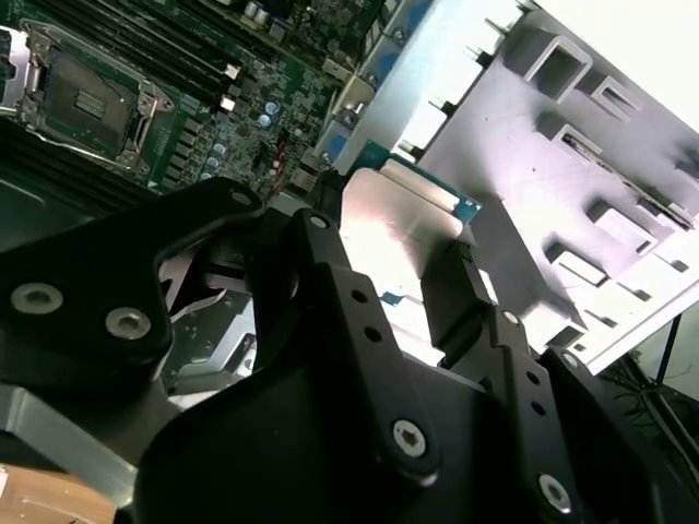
How much extra distance from the camera does the spot at 244,219 have compared with the spot at 115,299? Answer in cm.
3.6
I want to know how far the spot at 25,46 is from the spot at 542,396. Answer in cm.
34.9
Please give distance of the spot at 306,27 from the spot at 257,298. Answer in cm.
22.5
Work out how far the spot at 25,46 is from the camera's viewpoint. Answer in cm.
27.3
What's the range from the camera to the spot at 184,167? Answer in cm.
32.2
Is the spot at 257,298 nearer the camera than the spot at 306,27, or is it the reverse?
spot at 257,298
What distance separates the spot at 184,167 from the spot at 115,299? Answer in cm.
27.8
